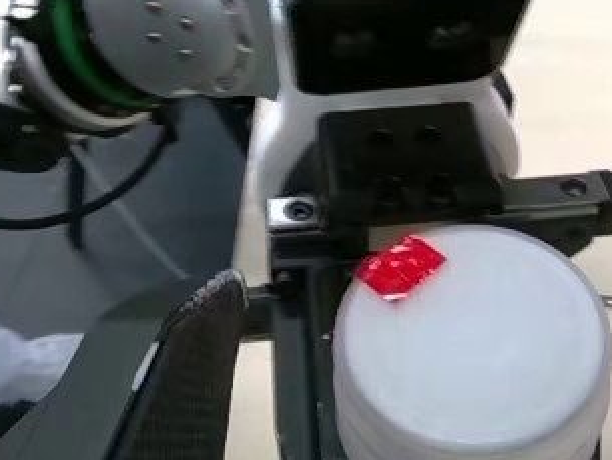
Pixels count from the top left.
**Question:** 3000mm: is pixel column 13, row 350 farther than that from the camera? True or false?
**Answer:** false

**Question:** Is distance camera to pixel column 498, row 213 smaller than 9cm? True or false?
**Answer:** false

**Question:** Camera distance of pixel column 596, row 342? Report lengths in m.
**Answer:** 0.089m

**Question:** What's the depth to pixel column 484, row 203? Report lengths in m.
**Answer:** 0.152m

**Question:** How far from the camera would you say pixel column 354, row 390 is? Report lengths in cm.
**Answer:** 9.0cm

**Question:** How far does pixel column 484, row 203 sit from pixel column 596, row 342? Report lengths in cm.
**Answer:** 6.6cm

